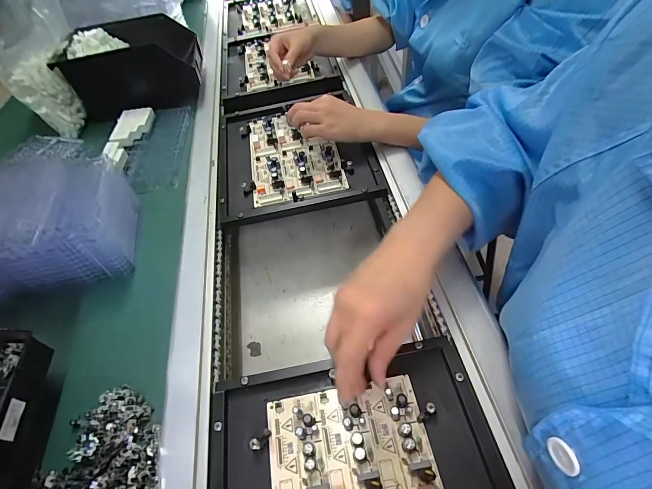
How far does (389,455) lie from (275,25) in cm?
90.0

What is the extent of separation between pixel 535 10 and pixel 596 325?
40.1cm

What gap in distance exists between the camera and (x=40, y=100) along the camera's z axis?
0.579 m

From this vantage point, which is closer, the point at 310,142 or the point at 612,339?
the point at 612,339

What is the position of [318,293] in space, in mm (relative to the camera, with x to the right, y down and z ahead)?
(-11, 73, 523)

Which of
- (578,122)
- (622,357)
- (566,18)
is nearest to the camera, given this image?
(622,357)

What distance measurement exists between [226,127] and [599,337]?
22.71 inches

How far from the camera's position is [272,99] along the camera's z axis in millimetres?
633

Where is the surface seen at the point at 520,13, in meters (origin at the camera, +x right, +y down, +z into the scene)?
(0.239, -0.285, 0.433)

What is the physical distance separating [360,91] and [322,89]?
0.127 meters

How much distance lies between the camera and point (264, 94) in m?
0.652

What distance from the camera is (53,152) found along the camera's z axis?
1.909 ft

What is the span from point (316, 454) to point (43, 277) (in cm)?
35.8

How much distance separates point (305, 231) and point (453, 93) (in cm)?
35.5

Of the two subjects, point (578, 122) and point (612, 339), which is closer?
point (612, 339)

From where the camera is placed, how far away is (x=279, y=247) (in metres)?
0.588

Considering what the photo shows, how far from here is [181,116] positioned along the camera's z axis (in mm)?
619

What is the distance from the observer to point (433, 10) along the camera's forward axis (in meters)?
0.557

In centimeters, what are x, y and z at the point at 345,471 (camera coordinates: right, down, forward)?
(1.6, 19.0, 29.5)

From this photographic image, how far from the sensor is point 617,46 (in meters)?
0.228

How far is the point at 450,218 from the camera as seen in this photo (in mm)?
323

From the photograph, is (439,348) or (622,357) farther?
(439,348)

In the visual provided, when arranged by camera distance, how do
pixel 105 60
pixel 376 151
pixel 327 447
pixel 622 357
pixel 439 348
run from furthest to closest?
1. pixel 105 60
2. pixel 376 151
3. pixel 439 348
4. pixel 327 447
5. pixel 622 357
